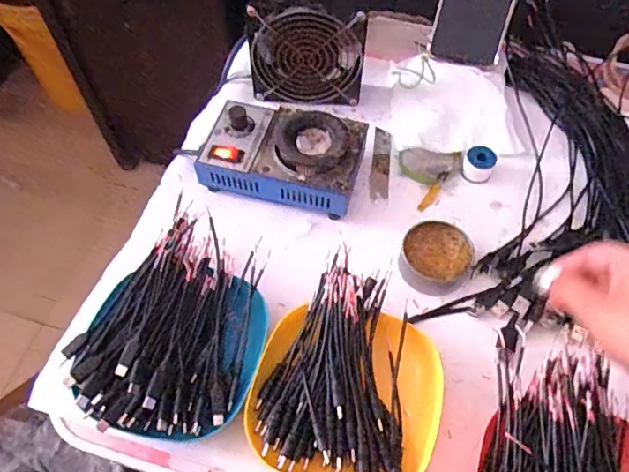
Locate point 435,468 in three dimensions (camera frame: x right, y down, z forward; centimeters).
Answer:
(9.0, 17.4, 38.1)

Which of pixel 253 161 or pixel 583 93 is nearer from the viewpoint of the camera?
pixel 253 161

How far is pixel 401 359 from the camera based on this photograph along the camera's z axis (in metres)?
0.404

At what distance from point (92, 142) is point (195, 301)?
41.01 inches

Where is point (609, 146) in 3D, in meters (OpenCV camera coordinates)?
(0.307, -0.093, 0.540)

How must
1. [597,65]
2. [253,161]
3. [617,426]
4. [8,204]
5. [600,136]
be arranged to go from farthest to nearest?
[8,204], [597,65], [600,136], [253,161], [617,426]

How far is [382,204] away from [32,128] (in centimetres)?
107.8

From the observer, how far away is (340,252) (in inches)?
16.96

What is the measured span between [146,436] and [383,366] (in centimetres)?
18.2

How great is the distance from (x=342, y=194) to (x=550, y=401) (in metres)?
0.244

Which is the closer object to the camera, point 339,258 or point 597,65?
point 339,258

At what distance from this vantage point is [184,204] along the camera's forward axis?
0.453m

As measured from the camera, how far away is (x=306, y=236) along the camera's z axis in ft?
1.632

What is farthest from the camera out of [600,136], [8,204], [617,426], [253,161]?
[8,204]

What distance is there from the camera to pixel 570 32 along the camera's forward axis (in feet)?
2.028

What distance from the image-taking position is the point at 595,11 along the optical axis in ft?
2.008

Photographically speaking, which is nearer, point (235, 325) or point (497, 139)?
point (235, 325)

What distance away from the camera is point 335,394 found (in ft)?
1.235

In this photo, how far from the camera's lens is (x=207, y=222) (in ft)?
1.480

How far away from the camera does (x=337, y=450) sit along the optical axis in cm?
36.6

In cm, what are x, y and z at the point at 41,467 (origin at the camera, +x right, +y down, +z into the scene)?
(-34.2, 29.1, 64.8)

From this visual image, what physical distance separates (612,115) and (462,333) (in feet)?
1.048

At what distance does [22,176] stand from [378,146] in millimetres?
1054
